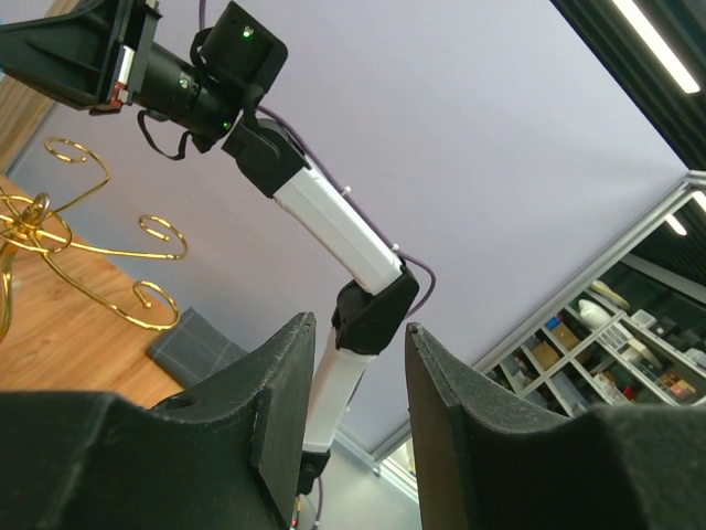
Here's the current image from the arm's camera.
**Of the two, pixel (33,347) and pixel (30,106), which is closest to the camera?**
Pixel (33,347).

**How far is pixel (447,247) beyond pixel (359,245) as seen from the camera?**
~39.0 cm.

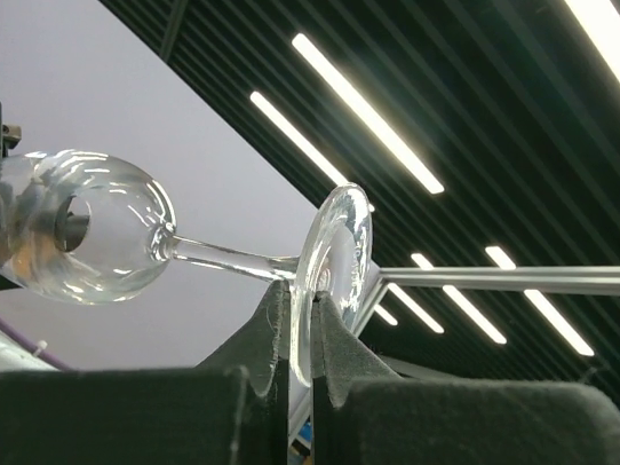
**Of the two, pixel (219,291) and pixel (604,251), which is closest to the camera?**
Pixel (219,291).

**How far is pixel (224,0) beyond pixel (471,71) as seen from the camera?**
~46.6 cm.

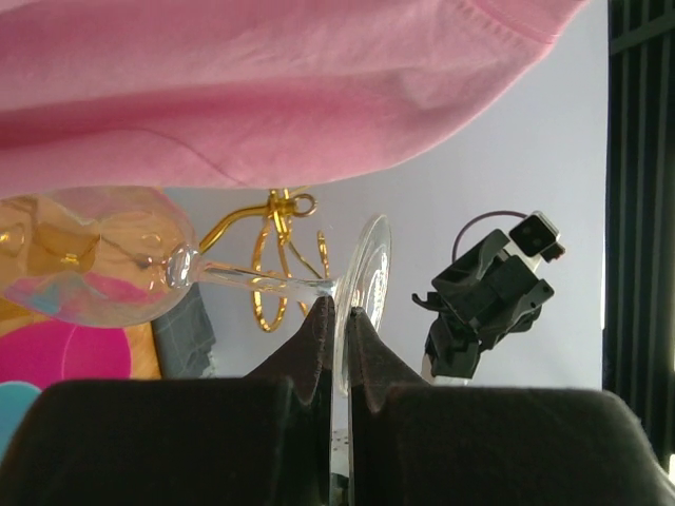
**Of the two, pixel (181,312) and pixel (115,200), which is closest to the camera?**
Pixel (115,200).

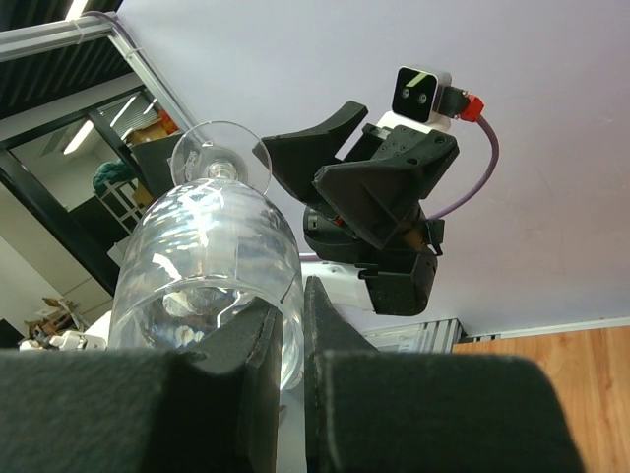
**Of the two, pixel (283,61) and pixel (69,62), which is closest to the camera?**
Pixel (283,61).

